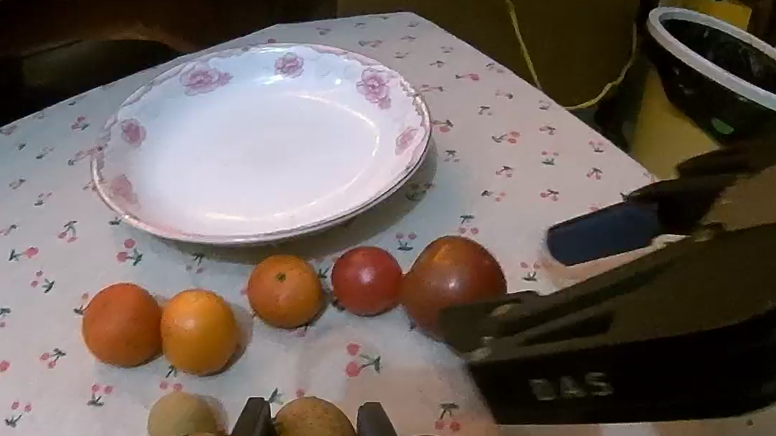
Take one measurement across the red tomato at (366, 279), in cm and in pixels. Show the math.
True size ≈ 3.0 cm
Edges: (366, 246), (366, 316)
Size in the image = 316 - 246 = 70 px
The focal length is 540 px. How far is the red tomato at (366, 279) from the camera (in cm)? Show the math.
Distance = focal length * true size / size in the image = 540 * 3.0 / 70 = 23.1 cm
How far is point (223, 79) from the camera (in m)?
0.34
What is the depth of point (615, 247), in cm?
17.9
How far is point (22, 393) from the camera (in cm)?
21.7
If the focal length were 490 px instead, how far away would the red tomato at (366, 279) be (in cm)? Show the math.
Distance = focal length * true size / size in the image = 490 * 3.0 / 70 = 21.0 cm
